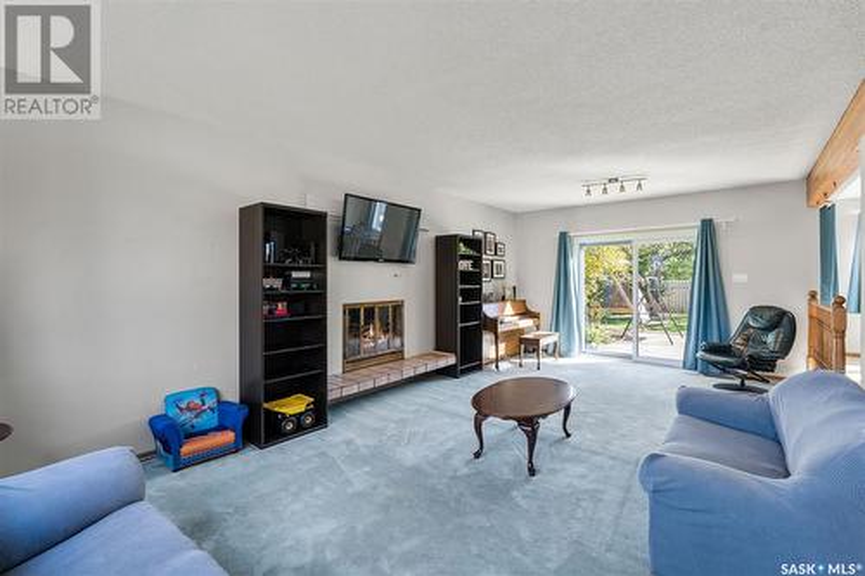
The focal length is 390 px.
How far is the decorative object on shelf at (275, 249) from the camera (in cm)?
350.8
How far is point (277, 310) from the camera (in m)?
3.521
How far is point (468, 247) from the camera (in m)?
5.629
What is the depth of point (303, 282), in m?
3.558
